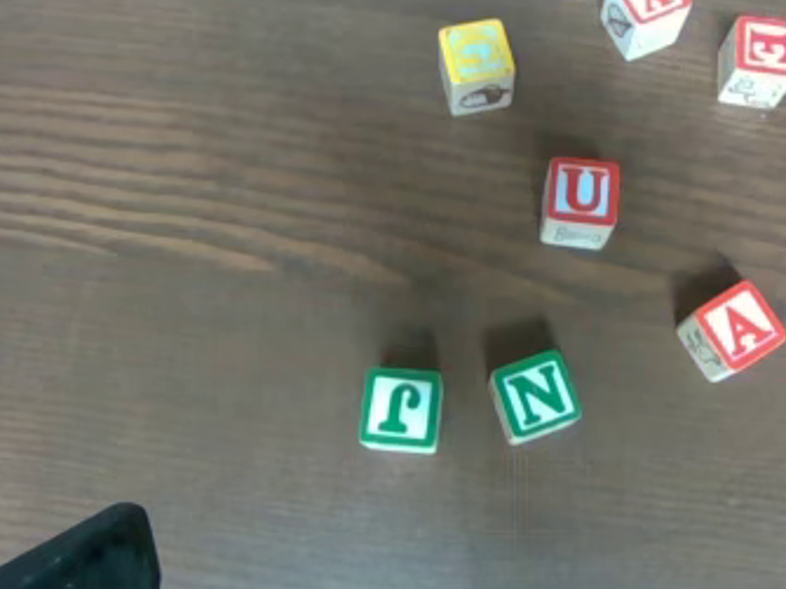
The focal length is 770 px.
[INFO] sideways offset of the green-lettered cube at x=402, y=397 from fingertips: Left by 3.7 cm
[INFO] the red-faced cube at x=730, y=334 side relative to gripper (left/right): Right
